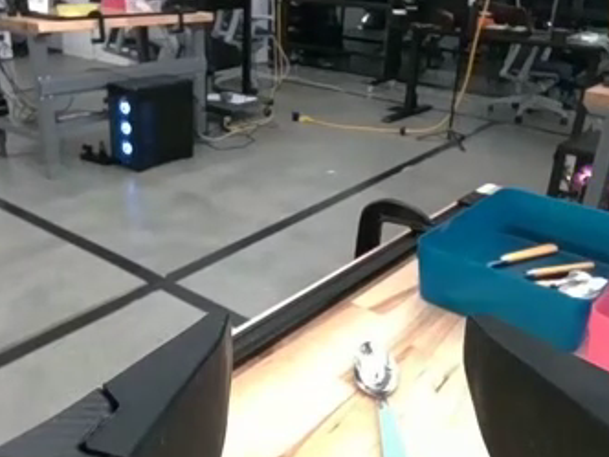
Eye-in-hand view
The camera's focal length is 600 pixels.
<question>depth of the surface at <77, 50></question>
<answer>3.9 metres.</answer>
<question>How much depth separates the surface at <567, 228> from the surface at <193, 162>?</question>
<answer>2.9 metres.</answer>
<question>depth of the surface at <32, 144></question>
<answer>3.8 metres.</answer>
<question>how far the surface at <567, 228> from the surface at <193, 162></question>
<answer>3.1 metres.</answer>
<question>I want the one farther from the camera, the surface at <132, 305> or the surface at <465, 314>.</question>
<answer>The surface at <132, 305>.</answer>
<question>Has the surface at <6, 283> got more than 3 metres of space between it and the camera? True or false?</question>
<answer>False.</answer>
